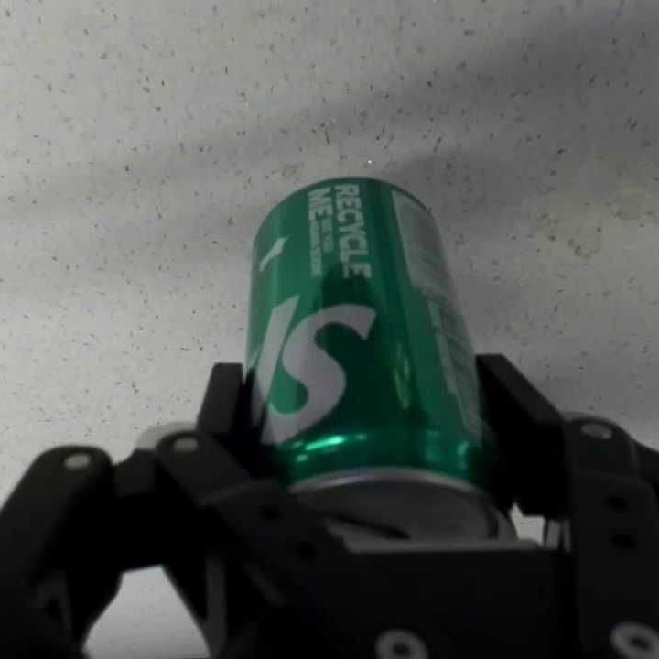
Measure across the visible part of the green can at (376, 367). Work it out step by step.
Physical size: about 5.1 cm
Edges: (251, 397), (470, 345)
Size in pixels = sqrt((470 - 251)^2 + (397 - 345)^2) = 225 px
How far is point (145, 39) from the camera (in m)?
0.30
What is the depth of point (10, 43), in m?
0.31
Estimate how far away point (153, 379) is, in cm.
40.5
